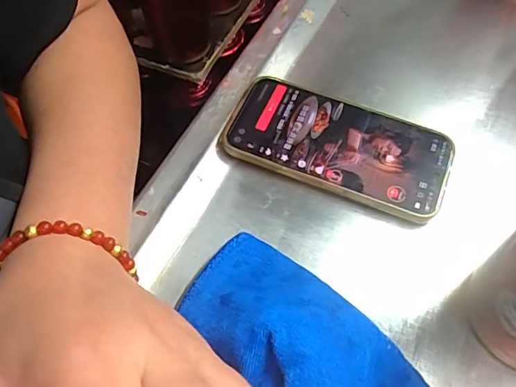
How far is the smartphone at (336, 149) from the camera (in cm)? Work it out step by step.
Edges: (235, 108), (447, 185)
True size parallel to the image plane ≈ 16.2 cm
Apparent size = √((447 - 235)² + (185 - 108)²) = 226 px
Focal length ≈ 470 px
Depth = focal length · true size / apparent size = 470 · 16.2 / 226 = 33.7 cm
